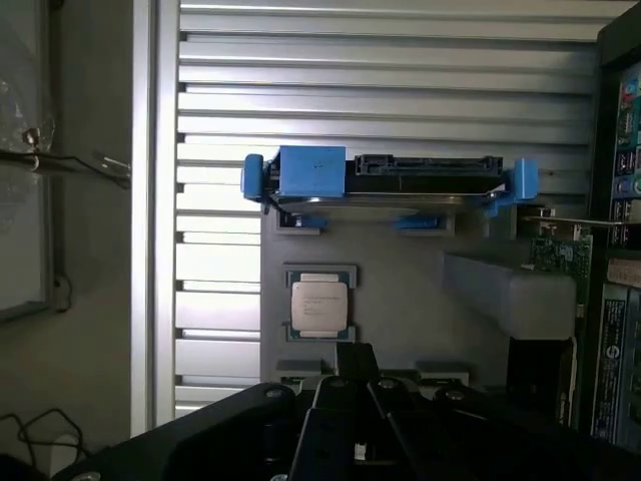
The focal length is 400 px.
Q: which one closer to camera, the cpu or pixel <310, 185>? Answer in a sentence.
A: The closer one is pixel <310, 185>.
